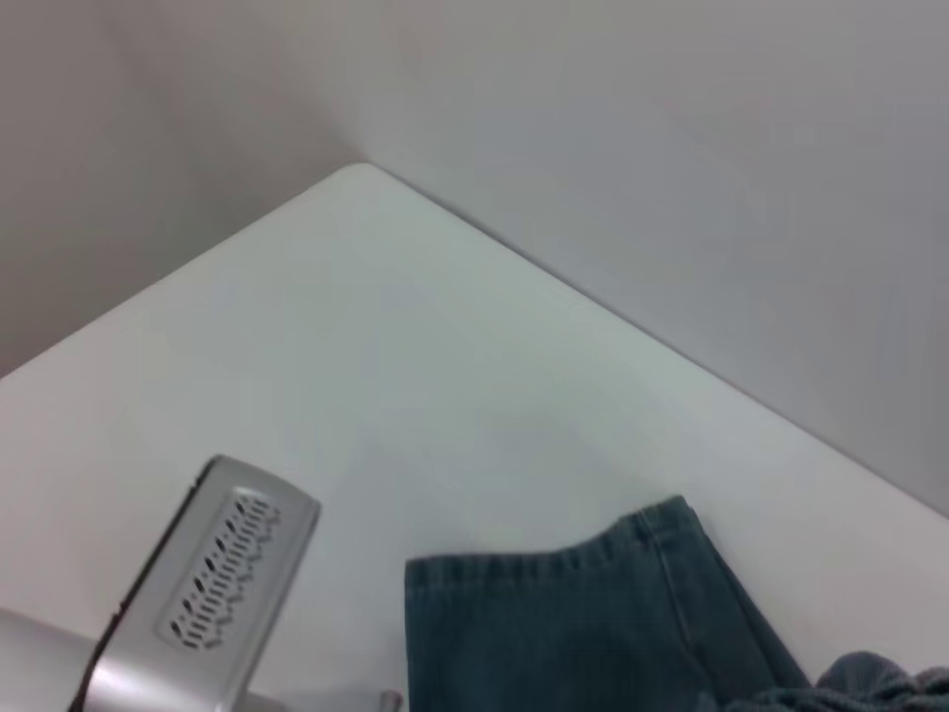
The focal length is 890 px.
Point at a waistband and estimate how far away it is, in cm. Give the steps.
Pixel: (668, 518)
Opposite edges: (406, 588), (696, 518)
Span in the image = sqrt((696 - 406)**2 + (588 - 518)**2) = 298 px
Physical span ~ 17.4 cm
Distance from the camera = focal length * physical span / span in the image = 890 * 17.4 / 298 = 52.0 cm
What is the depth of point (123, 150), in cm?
104.5
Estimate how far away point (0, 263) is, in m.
0.984
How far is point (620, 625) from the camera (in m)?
0.480
